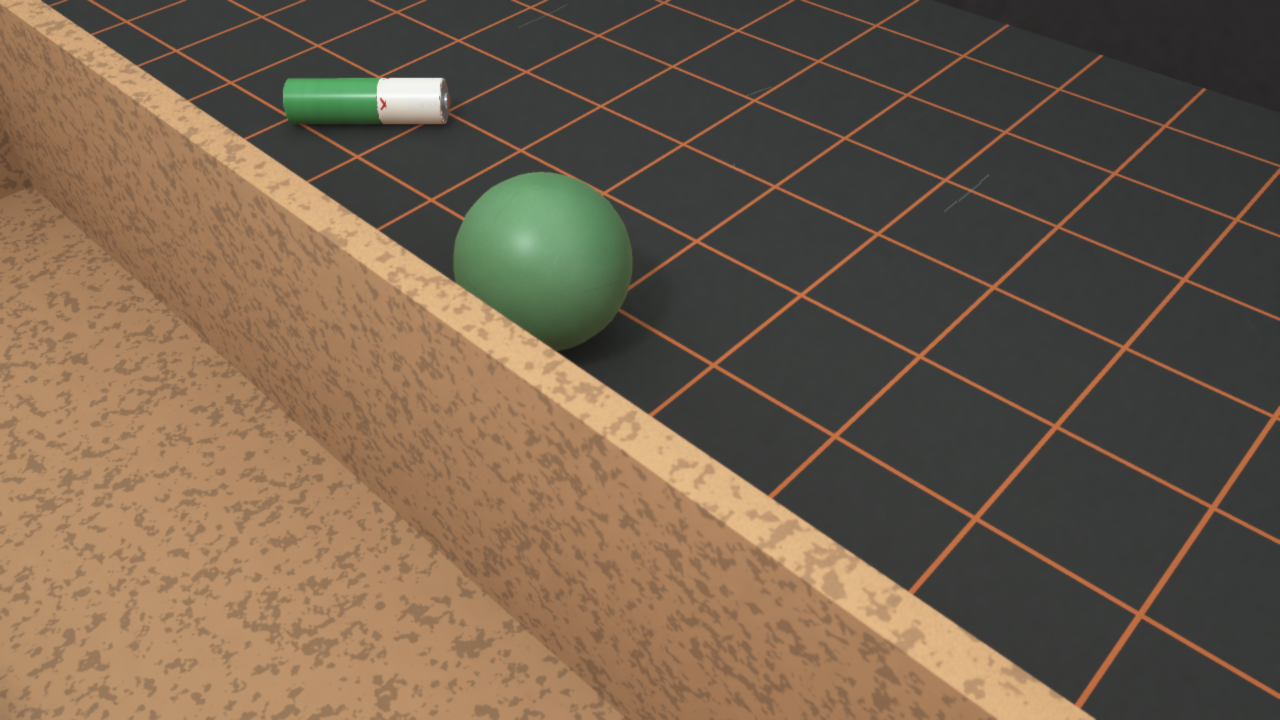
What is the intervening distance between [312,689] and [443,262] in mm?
132

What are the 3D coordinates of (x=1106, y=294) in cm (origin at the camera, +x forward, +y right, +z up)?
(28.4, 12.1, 1.7)

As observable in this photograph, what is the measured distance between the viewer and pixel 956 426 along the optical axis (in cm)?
25.0

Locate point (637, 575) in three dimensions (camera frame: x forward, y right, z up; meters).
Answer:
(0.161, 0.000, -0.032)

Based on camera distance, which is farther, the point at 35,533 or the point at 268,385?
the point at 268,385

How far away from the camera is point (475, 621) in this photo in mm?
210

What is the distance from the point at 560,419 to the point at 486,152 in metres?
0.203

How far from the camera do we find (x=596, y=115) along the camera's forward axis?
1.164 feet

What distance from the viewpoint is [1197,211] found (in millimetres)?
310

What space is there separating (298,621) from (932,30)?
30.3 centimetres

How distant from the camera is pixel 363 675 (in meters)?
0.202

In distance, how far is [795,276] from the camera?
292 mm

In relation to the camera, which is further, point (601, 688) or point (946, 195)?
point (946, 195)

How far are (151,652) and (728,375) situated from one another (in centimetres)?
13.7

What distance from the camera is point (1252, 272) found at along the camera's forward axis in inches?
11.40

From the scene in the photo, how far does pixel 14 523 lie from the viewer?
0.755 ft

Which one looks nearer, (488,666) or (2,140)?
(488,666)
